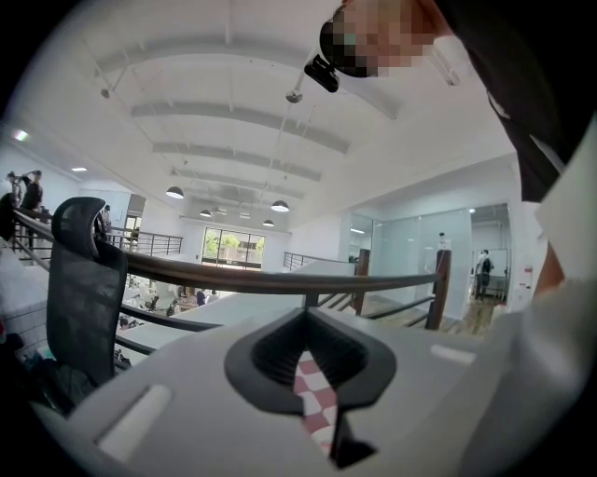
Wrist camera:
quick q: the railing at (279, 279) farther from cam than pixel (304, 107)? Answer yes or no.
No
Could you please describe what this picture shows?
A wide-angle view from above a pale surface shows a black gripper in the foreground, a mesh-backed chair and a dark railing beyond it, a person with a blurred face leaning in at the upper right, and a spacious white room with a curved, beamed ceiling.
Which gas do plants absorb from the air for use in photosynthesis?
Carbon dioxide
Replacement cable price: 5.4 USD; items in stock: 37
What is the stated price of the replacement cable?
5.4 USD
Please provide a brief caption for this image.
Fisheye view of a bright upper-level office
